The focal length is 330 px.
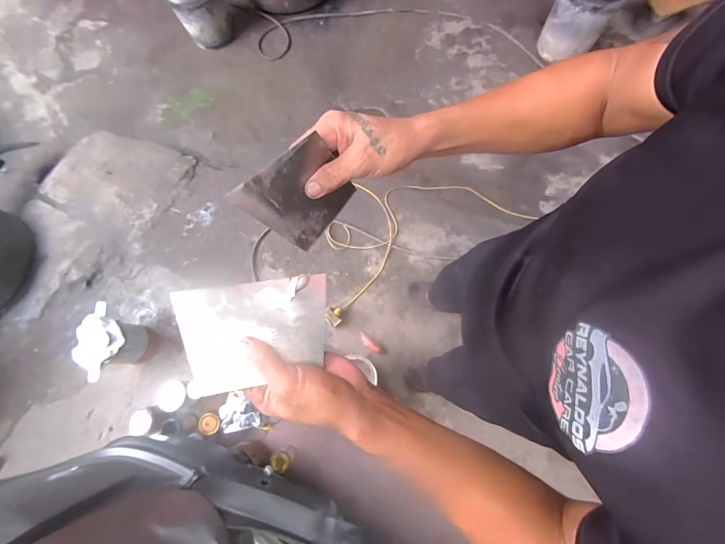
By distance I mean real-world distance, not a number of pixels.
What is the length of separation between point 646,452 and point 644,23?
2299mm

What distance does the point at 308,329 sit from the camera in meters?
0.332

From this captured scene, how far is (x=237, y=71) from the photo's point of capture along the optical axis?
177.9 centimetres

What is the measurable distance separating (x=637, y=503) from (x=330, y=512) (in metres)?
0.807

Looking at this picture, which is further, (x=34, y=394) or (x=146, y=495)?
(x=34, y=394)

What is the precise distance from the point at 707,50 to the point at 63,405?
1.947 meters

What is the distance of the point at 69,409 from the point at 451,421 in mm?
1514

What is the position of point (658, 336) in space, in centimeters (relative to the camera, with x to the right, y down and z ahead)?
(17.2, 3.8, 19.0)

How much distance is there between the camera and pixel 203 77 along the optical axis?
186.2cm

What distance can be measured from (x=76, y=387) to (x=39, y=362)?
0.209 m

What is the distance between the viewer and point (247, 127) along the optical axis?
5.708ft

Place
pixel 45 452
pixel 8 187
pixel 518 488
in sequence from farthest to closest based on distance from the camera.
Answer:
pixel 8 187, pixel 45 452, pixel 518 488

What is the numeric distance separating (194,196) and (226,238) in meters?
0.293

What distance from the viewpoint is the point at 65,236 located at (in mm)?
1556

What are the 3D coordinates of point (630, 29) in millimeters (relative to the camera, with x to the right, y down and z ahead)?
(1334, -1207, 1622)

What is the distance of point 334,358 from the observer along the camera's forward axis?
336mm

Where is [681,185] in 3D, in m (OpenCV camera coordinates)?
(0.198, -0.054, 0.202)

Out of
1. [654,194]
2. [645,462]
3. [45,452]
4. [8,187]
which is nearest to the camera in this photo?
[645,462]

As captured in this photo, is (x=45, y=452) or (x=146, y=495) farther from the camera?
(x=45, y=452)

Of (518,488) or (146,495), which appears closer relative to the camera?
(518,488)

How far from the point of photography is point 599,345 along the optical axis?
22.2cm

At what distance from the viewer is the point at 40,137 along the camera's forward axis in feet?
5.676

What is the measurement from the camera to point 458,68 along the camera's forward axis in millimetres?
1737
